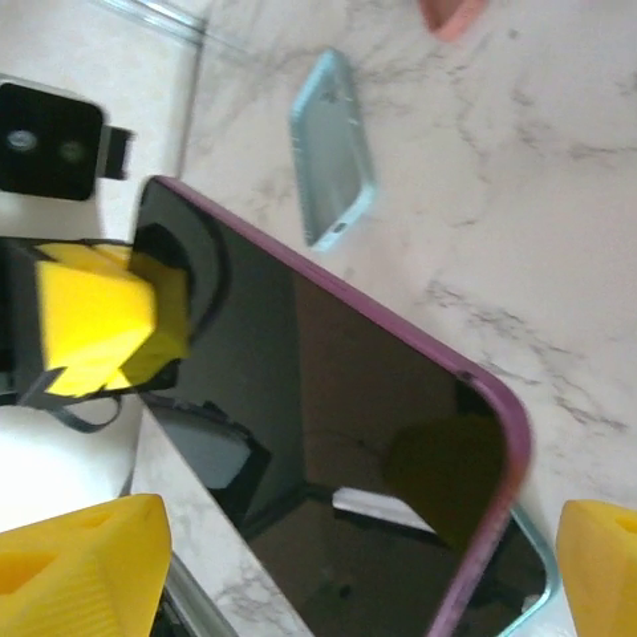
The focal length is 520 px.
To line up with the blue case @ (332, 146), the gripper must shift left.
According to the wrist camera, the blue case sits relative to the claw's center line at 0.029 m up.
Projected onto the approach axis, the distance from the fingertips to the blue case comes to 0.337 m.
